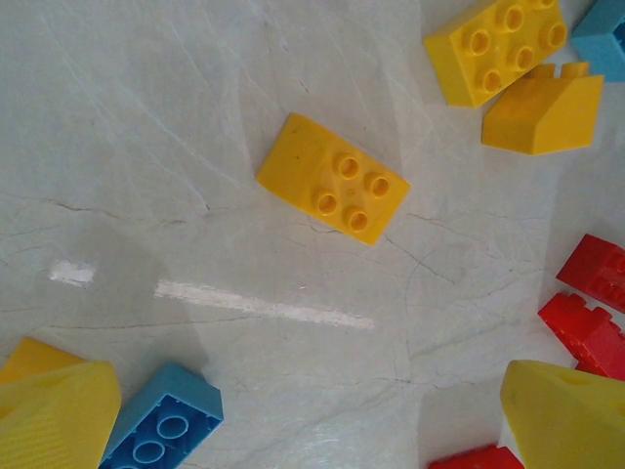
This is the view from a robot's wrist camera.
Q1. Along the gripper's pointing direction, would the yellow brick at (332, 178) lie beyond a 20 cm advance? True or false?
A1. false

